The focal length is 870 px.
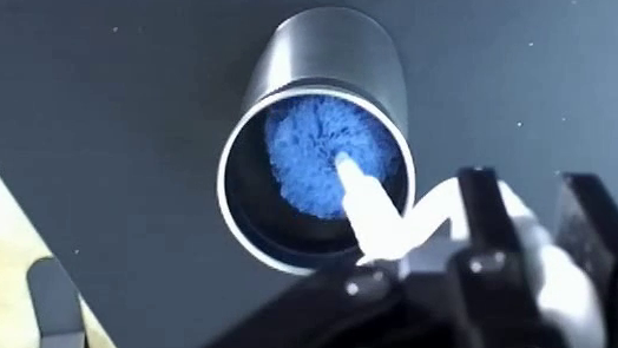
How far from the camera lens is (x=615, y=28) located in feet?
1.848

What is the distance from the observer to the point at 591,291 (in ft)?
0.462

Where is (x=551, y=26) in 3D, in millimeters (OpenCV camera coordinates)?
(163, -99, 565)

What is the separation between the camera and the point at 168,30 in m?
0.584

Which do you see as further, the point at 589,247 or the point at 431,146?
the point at 431,146

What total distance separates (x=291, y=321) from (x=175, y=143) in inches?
19.93

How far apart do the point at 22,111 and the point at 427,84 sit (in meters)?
0.278

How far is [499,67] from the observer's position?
0.576 meters

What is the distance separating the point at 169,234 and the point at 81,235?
6.3 centimetres

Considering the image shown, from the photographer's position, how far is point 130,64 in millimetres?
594

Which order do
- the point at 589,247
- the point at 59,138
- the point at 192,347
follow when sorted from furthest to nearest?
the point at 192,347, the point at 59,138, the point at 589,247

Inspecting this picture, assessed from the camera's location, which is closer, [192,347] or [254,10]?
[254,10]

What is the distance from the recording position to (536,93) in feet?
1.905

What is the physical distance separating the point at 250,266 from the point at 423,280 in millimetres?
508

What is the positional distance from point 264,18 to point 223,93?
60mm

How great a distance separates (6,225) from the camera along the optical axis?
4.733 ft

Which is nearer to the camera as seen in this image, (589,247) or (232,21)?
(589,247)

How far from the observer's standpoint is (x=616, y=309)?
133 mm

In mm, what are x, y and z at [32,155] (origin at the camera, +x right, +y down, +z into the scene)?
(-191, -14, 620)

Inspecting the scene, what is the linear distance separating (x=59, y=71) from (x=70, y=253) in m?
0.134

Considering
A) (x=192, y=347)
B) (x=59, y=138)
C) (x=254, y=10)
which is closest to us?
(x=254, y=10)

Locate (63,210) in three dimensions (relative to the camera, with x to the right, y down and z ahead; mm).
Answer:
(-173, 25, 633)

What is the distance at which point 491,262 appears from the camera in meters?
0.128
